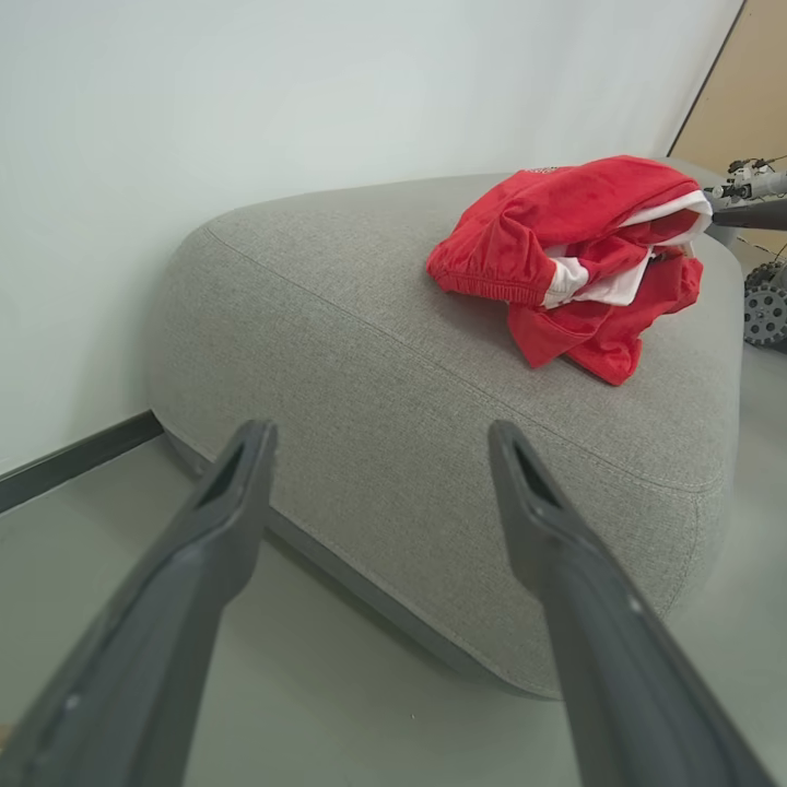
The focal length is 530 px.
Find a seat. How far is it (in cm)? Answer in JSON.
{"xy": [386, 329], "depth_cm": 42.2}
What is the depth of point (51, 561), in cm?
52.4
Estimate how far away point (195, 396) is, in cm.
51.7
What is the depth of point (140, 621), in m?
0.069
